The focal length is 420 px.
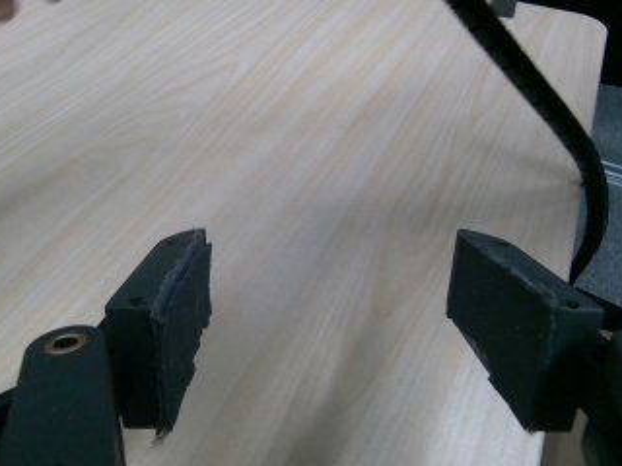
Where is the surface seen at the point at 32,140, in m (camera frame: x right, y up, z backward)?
(-0.168, 0.056, -0.243)

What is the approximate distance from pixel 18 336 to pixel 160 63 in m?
0.215

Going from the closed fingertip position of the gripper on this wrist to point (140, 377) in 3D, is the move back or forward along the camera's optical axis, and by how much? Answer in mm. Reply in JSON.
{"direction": "back", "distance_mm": 42}

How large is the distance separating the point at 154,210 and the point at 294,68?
6.09 inches

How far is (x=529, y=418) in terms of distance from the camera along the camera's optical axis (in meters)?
0.074

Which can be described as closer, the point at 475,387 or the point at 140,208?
the point at 475,387

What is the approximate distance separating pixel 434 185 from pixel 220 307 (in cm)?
13.0

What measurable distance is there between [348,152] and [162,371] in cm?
19.4

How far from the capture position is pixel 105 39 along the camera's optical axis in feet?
1.051

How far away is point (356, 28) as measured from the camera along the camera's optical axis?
34.3cm

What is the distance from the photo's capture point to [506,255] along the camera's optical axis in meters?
0.088

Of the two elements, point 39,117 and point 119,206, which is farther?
point 39,117

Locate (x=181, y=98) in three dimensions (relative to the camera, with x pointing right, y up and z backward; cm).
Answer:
(-8.6, 8.9, -27.4)

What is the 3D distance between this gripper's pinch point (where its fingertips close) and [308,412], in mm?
71

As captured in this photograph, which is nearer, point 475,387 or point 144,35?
point 475,387

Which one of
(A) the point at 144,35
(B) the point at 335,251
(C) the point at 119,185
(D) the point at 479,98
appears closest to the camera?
(B) the point at 335,251

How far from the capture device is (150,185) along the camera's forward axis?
223 millimetres

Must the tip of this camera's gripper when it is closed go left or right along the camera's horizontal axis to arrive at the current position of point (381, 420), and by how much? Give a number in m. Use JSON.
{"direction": "right", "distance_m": 0.020}

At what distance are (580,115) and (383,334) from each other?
212mm

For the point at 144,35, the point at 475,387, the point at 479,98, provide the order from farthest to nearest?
the point at 144,35, the point at 479,98, the point at 475,387

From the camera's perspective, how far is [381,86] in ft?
0.950

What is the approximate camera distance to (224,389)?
6.16 inches

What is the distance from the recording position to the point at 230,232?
205mm

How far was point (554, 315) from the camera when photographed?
2.72 inches

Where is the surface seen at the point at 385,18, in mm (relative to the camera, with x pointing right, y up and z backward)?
(62, 180, -354)

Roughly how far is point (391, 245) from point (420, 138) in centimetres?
8.6

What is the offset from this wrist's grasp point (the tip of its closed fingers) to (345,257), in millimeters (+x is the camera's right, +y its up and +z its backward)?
(10, -5, -85)
